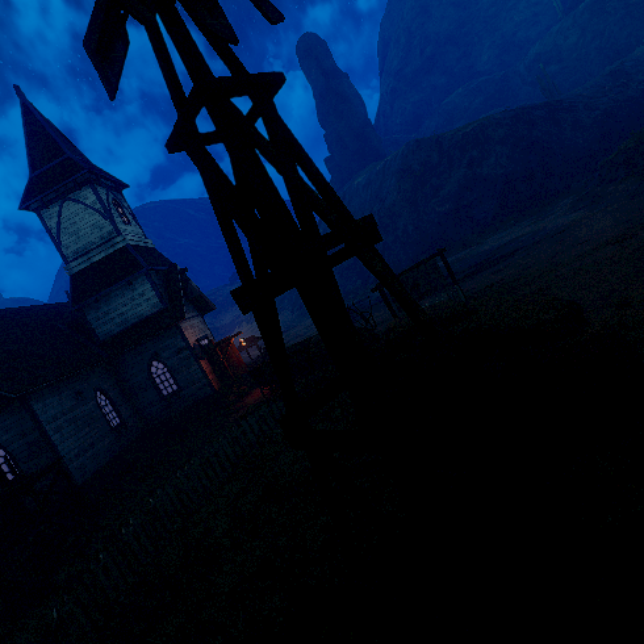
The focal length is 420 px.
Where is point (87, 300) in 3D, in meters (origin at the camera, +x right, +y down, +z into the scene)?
(-11.53, -1.10, 20.67)

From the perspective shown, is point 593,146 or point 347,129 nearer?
point 593,146

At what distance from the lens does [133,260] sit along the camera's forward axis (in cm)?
2064

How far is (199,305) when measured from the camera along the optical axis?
24968 mm

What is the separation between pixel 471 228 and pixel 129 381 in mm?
30811

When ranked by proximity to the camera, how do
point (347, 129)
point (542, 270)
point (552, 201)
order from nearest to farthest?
point (542, 270) < point (552, 201) < point (347, 129)

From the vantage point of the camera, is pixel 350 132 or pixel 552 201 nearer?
pixel 552 201

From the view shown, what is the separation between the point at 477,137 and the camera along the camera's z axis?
40.2 meters

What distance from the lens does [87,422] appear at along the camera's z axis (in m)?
17.8

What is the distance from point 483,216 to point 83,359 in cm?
3317

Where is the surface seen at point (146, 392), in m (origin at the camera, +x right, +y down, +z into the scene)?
(-8.85, 3.52, 21.38)

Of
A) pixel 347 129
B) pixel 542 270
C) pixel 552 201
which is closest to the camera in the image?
pixel 542 270

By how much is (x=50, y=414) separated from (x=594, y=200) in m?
28.9

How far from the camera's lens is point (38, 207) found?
68.2ft

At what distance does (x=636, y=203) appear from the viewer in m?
17.4

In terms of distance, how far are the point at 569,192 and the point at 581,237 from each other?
1951cm

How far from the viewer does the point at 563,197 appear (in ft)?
106

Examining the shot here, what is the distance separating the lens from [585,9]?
5638 centimetres

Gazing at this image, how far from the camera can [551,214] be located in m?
27.1

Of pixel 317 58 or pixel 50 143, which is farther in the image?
pixel 317 58

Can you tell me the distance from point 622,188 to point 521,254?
8001 mm

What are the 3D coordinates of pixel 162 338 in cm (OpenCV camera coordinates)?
(-796, 79, 2103)

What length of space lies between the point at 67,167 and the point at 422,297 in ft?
60.3
